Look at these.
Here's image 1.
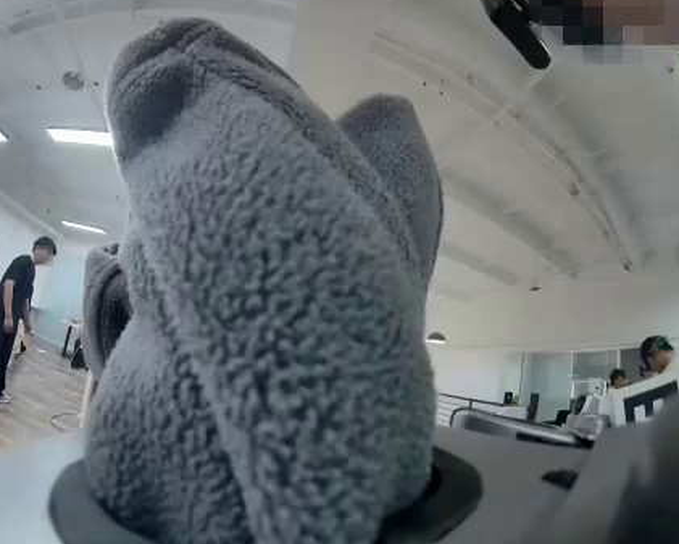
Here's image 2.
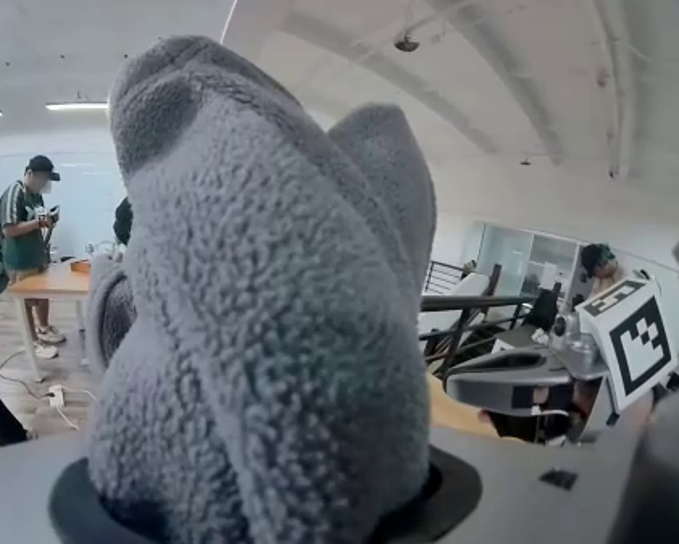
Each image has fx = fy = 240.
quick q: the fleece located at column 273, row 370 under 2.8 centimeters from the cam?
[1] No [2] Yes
[1]
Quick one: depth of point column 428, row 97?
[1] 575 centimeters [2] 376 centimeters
[2]
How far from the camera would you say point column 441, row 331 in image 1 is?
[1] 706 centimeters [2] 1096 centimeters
[1]
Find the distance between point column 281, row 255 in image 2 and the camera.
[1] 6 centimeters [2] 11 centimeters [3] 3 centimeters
[1]
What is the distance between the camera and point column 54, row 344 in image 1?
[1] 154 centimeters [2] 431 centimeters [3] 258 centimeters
[3]
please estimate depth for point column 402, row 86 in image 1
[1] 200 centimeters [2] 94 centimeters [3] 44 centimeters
[1]
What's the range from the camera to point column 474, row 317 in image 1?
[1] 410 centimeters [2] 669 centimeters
[2]
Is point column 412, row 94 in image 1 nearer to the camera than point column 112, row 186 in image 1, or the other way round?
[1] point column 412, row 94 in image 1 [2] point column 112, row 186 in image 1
[1]
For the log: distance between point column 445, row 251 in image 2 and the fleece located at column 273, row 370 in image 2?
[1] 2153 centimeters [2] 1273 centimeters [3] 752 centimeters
[3]
